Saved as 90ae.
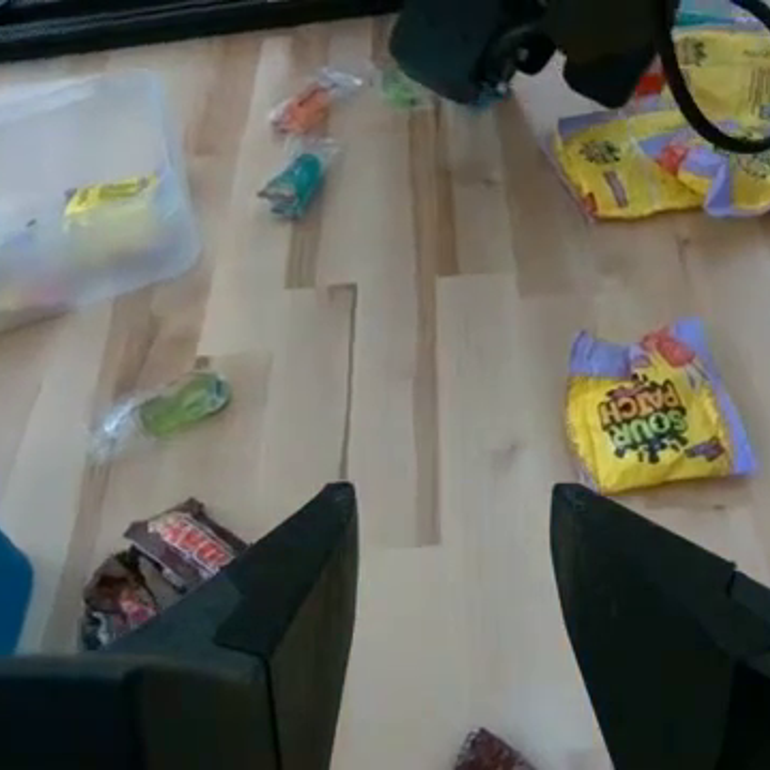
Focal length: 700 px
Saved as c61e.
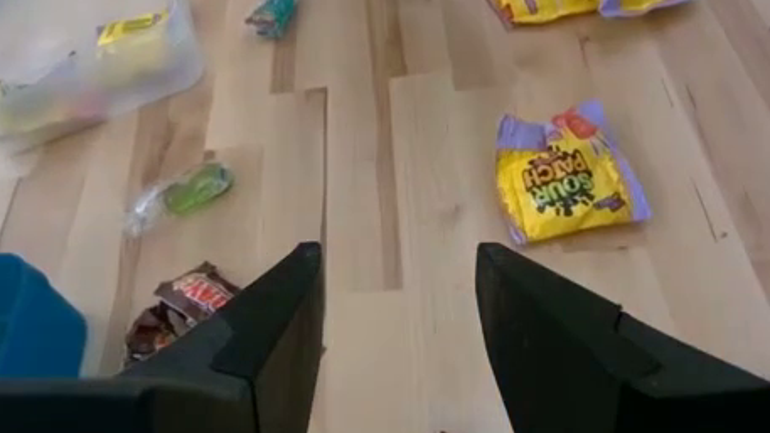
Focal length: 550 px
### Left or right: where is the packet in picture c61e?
Right.

